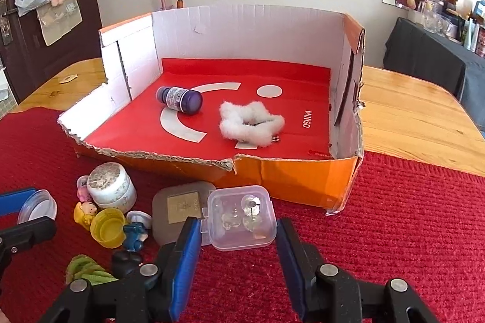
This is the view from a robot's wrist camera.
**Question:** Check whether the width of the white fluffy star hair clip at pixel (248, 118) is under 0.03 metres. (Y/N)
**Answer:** N

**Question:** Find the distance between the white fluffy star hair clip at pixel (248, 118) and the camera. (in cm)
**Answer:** 23.3 centimetres

